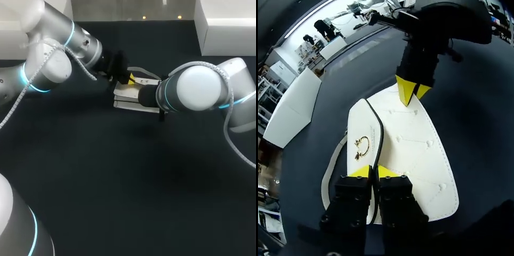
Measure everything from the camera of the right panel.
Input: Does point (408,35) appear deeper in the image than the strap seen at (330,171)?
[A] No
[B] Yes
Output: A
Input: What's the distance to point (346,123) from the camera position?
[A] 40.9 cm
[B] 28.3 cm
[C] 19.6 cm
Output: B
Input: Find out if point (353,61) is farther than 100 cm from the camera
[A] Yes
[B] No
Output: B
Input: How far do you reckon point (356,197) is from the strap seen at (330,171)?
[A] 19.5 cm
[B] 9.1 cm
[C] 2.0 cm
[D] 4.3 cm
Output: A
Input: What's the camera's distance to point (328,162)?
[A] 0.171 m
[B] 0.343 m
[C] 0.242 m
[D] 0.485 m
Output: C
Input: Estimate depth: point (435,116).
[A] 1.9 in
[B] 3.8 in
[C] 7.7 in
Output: C
